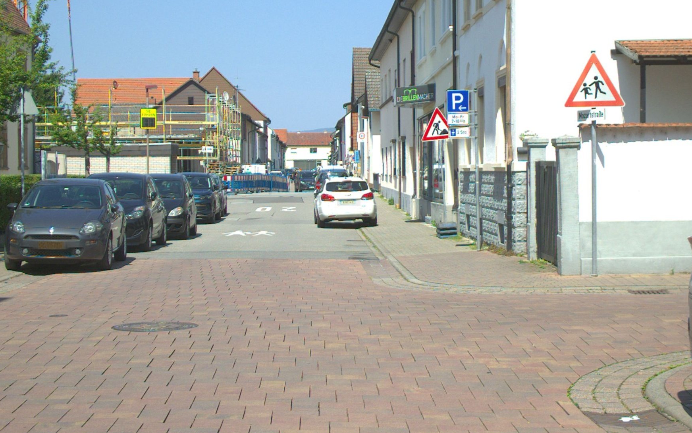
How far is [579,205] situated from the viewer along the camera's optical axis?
18516 millimetres

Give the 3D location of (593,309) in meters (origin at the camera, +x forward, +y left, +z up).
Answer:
(14.57, -2.65, -0.99)

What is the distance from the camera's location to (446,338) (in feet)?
40.1

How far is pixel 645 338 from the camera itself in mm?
12193

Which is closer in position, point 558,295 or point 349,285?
point 558,295

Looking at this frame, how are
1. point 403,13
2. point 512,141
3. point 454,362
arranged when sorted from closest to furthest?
1. point 454,362
2. point 512,141
3. point 403,13

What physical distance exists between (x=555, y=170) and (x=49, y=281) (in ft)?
25.8

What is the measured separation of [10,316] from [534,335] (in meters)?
5.64

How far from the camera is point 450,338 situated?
12.1 metres

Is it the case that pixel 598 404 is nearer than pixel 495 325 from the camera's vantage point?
Yes

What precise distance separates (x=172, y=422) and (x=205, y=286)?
9.53 meters

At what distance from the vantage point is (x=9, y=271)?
21.7m

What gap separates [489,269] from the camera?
20.5 meters

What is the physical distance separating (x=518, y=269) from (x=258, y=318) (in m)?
7.37

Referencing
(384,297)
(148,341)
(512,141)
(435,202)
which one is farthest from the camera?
(435,202)

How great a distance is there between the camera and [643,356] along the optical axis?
11194 mm

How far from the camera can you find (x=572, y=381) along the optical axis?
1018 centimetres

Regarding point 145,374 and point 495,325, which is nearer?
point 145,374

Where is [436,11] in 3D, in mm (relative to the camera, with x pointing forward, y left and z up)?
(41832, -2779, 6257)

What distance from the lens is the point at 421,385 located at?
9992 millimetres

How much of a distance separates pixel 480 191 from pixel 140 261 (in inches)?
334

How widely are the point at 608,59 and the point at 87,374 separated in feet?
33.9

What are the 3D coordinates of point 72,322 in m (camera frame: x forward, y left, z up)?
(13.45, 2.70, -1.04)
